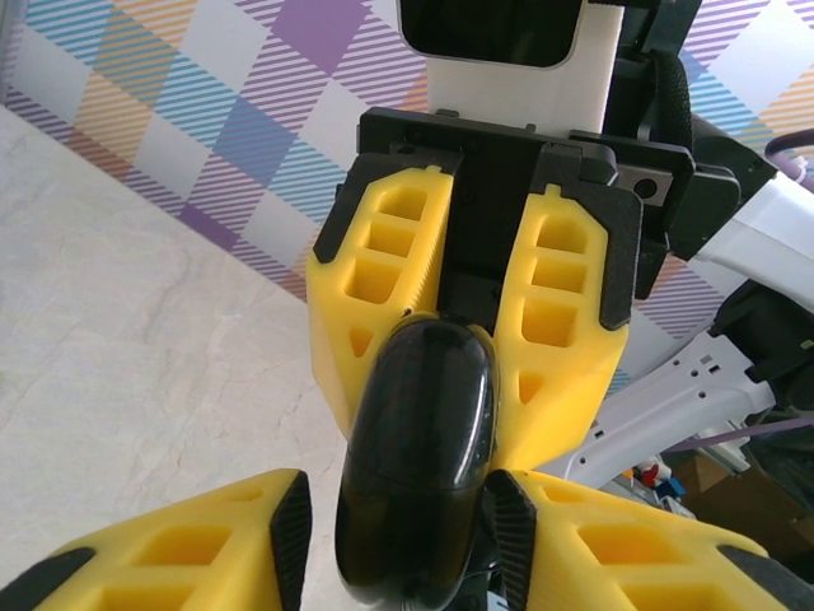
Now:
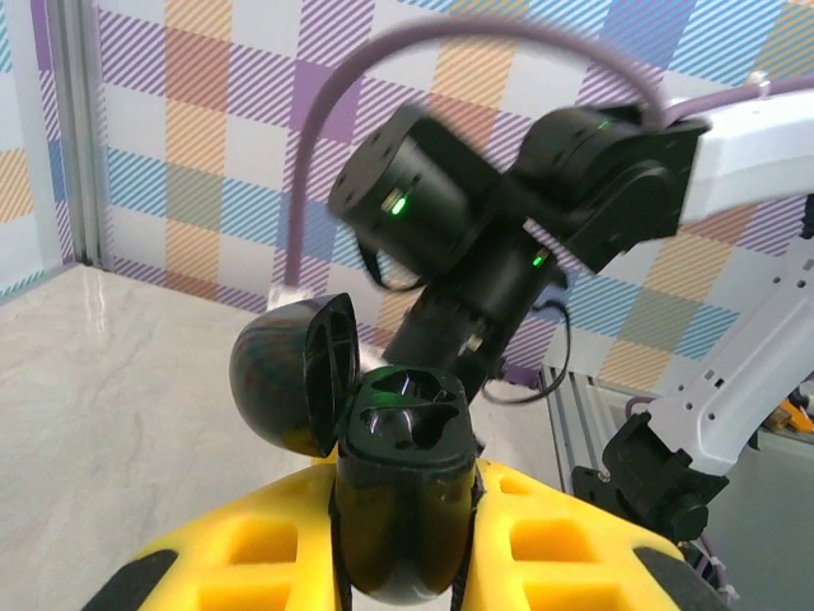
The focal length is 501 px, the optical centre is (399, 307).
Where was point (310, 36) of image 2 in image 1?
out of view
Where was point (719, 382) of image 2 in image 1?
[599, 433]
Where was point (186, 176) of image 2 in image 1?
[132, 31]
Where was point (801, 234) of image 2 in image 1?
[708, 331]
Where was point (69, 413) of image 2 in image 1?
out of view
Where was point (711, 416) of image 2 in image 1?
[582, 460]
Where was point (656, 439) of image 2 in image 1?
hidden
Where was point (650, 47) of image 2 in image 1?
hidden
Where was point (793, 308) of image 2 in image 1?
[683, 390]
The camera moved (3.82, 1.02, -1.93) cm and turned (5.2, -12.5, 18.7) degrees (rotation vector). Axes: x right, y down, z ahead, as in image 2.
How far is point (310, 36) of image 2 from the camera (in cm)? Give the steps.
In image 1: out of view, so can't triangulate
Estimated depth: about 61.8 cm
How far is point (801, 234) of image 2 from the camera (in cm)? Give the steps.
In image 1: (708, 331)
Lens distortion: small
With the camera's turn undone = (708, 331) rotated by (-5.2, 12.5, -18.7) degrees = (880, 246)
Disparity in x = 880 - 801 = 79 px
Pixels from centre = 880 - 399 = 481 px
Depth = (focal length * move right - pixels from centre * move ahead) / disparity = (501 * 3.82 - 481 * (-1.93)) / 79 = (1913.82 - (-928.33)) / 79 = 2842.15 / 79 = 36.0 cm
